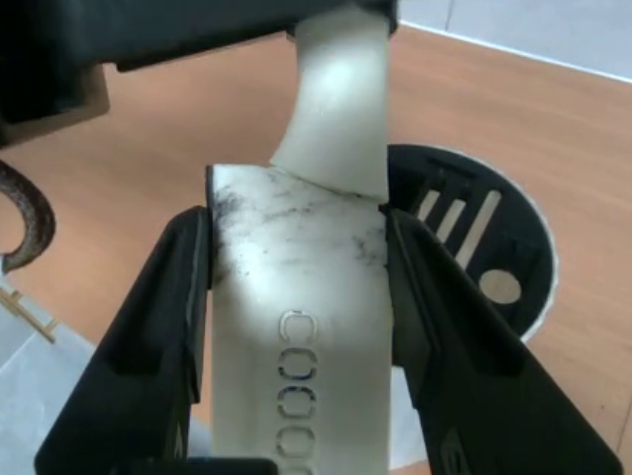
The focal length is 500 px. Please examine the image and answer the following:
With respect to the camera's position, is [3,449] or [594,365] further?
[3,449]

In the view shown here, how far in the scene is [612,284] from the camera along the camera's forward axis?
0.463 m

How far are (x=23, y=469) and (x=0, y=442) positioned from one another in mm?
107

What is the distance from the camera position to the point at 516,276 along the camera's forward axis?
0.305 metres

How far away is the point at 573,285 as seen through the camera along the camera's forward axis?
46.4 cm

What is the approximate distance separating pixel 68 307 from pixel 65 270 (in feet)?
0.158

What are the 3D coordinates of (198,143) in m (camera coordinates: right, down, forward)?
(-0.145, -0.116, 0.602)

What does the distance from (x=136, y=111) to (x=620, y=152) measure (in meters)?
0.566

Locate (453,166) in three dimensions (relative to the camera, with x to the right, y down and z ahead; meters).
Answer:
(0.089, -0.047, 0.337)

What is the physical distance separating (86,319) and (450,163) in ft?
1.180

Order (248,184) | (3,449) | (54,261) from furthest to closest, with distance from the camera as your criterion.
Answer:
(3,449)
(54,261)
(248,184)

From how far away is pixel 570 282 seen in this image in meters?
0.466

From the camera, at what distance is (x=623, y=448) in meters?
0.386

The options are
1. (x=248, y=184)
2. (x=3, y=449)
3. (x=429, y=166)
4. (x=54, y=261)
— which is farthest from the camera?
(x=3, y=449)

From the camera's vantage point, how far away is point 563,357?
1.399ft

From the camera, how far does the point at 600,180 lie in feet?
1.735

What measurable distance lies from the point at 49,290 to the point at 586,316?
501 mm

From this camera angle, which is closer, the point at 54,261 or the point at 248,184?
the point at 248,184

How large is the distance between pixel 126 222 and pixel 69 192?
0.322ft

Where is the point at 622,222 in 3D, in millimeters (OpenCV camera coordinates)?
(284, -14, 499)

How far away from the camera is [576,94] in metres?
0.604

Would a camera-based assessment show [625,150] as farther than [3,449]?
No

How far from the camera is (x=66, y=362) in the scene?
1273mm
